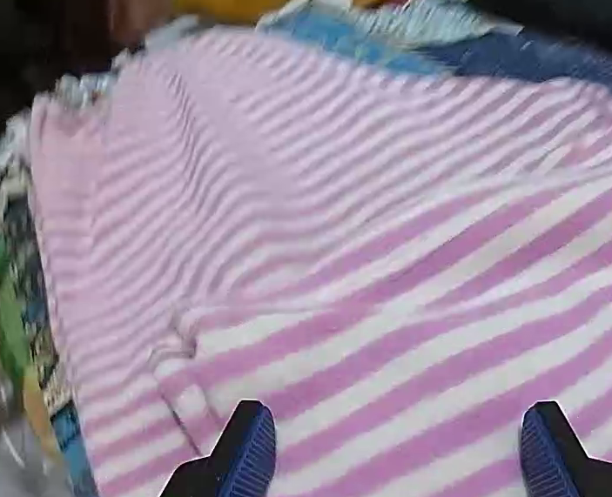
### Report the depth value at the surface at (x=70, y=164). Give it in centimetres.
29.1

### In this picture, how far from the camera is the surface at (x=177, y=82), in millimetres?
327

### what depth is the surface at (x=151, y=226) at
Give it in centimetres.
24.3

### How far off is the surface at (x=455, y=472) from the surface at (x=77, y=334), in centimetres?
15.8

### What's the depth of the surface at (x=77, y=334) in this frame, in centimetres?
20.5

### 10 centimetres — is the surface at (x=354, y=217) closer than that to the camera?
no

